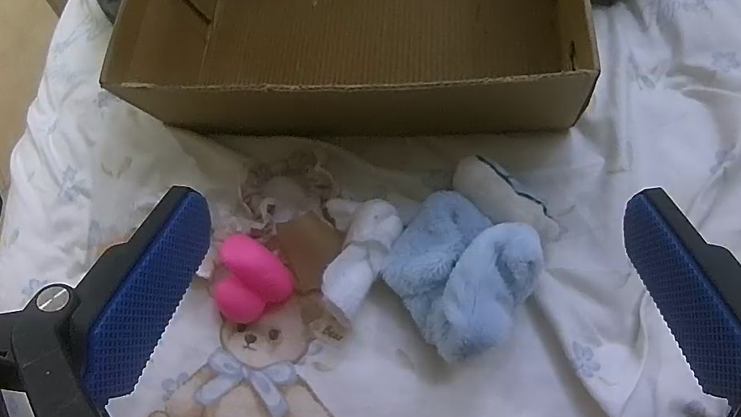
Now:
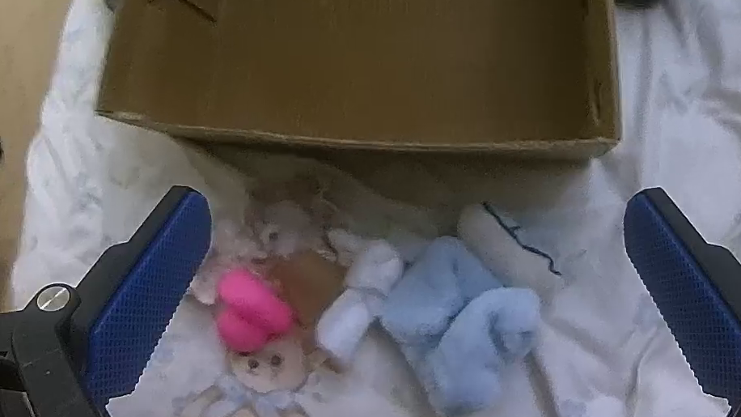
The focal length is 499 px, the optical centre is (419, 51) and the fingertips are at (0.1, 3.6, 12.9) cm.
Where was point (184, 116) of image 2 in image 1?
[187, 81]
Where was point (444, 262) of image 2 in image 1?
[443, 211]
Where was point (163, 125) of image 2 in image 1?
[164, 93]
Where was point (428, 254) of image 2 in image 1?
[426, 208]
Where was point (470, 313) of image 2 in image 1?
[475, 247]
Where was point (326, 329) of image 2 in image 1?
[330, 283]
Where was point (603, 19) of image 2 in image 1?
out of view
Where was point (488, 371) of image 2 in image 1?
[498, 302]
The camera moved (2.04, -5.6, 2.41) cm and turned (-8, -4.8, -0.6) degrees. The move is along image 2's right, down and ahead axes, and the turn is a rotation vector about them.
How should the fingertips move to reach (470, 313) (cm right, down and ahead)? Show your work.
Same point in image 1: (475, 247)
Lens distortion: too large to triangulate
Depth by eye: about 19.5 cm
Right of the camera: about 2.2 cm
Down from the camera: about 11.4 cm
From the fingertips = (right, down, depth) - fingertips = (2.2, 11.4, 19.5) - (0.1, 3.6, 12.9) = (2.1, 7.8, 6.6) cm
Between the fingers? no
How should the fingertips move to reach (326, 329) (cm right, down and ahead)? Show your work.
Same point in image 1: (330, 283)
Lens distortion: too large to triangulate
Depth by eye: about 21.1 cm
Right of the camera: about -4.5 cm
Down from the camera: about 13.5 cm
From the fingertips = (right, down, depth) - fingertips = (-4.5, 13.5, 21.1) - (0.1, 3.6, 12.9) = (-4.6, 9.9, 8.2) cm
Between the fingers? no
